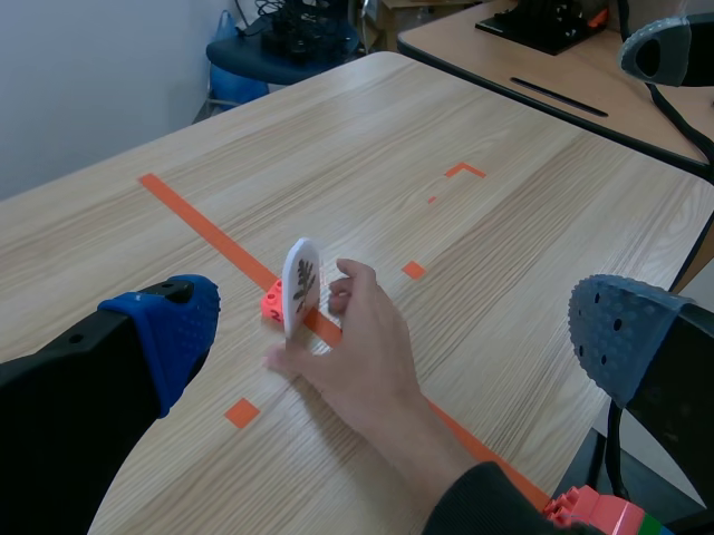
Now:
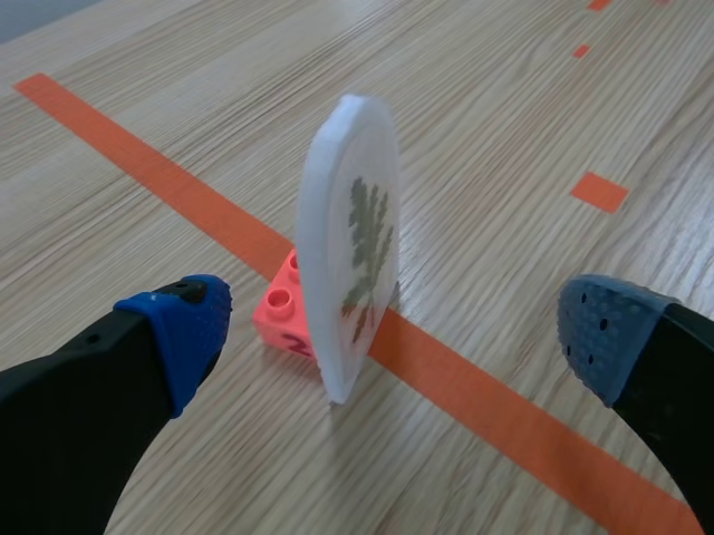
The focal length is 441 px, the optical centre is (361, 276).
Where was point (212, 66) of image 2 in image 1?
[244, 182]
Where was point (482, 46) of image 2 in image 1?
[384, 189]
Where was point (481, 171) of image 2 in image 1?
[366, 255]
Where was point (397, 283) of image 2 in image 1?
[319, 298]
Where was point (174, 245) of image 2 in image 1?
[225, 272]
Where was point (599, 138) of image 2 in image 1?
[423, 246]
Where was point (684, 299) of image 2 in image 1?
[430, 315]
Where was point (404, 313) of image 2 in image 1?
[319, 310]
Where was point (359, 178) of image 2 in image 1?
[301, 259]
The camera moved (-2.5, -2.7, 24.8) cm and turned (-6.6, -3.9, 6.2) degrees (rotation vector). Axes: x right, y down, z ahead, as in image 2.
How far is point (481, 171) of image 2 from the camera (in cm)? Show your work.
Match in image 1: (366, 255)
Lens distortion: small
With the camera's turn undone = (366, 255) rotated by (6.6, 3.9, -6.2) degrees = (391, 201)
Parallax in x = 391 - 481 = -90 px
Pixels from centre = 391 - 361 = 30 px
Depth = (focal length * move right - pixels from centre * move ahead) / parallax = (441 * (-2.5) - 30 * 24.8) / (-90) = (-1102.5 - 744) / (-90) = -1846.5 / (-90) = 20.5 cm
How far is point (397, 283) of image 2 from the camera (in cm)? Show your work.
Match in image 1: (319, 298)
Lens distortion: small
With the camera's turn undone = (319, 298) rotated by (6.6, 3.9, -6.2) degrees = (349, 250)
Parallax in x = 349 - 397 = -48 px
Pixels from centre = 349 - 361 = -12 px
Depth = (focal length * move right - pixels from centre * move ahead) / parallax = (441 * (-2.5) - (-12) * 24.8) / (-48) = (-1102.5 - (-297.6)) / (-48) = -804.9 / (-48) = 16.8 cm
